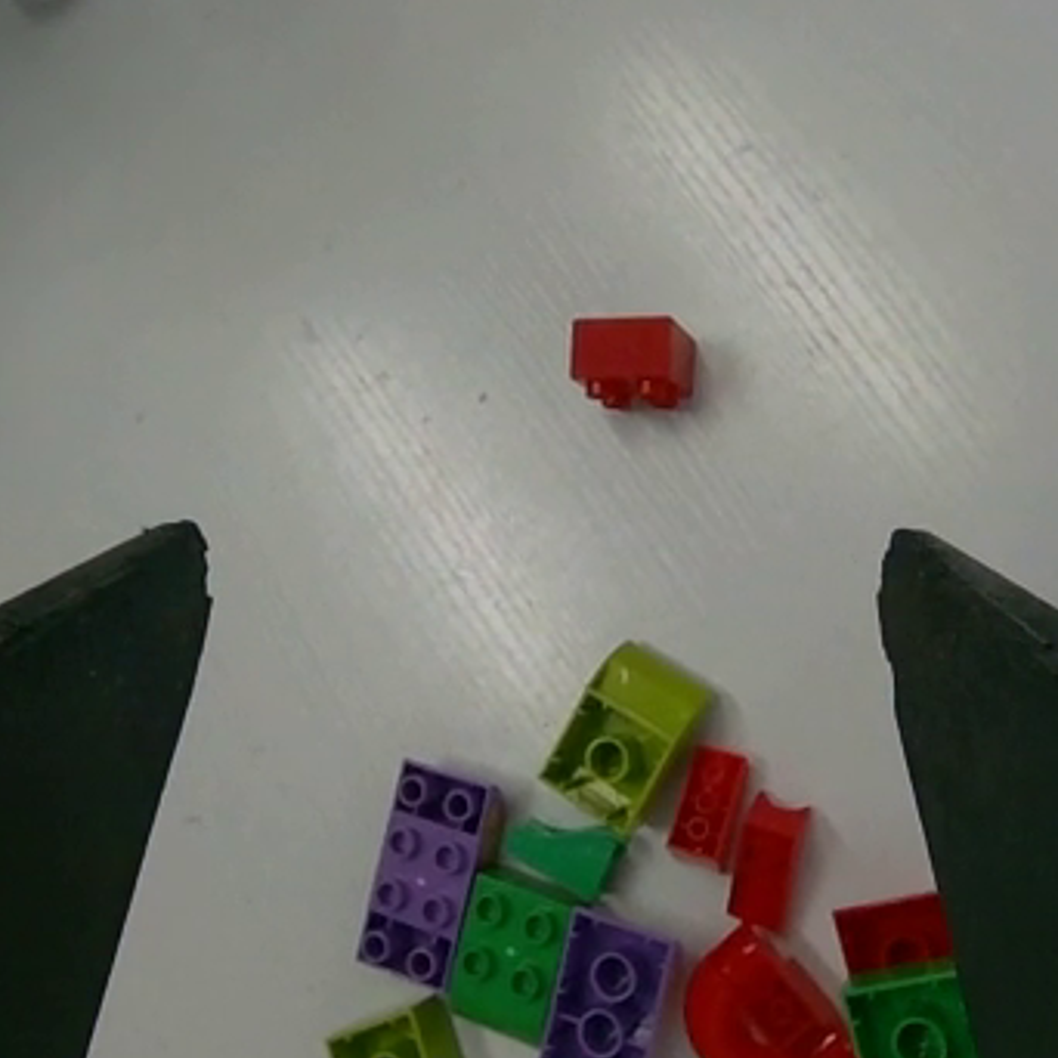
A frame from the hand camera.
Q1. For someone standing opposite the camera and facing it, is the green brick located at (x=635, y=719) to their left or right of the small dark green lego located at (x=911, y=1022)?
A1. right

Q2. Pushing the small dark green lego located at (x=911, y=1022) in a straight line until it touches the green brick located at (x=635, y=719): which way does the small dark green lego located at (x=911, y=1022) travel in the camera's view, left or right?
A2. left

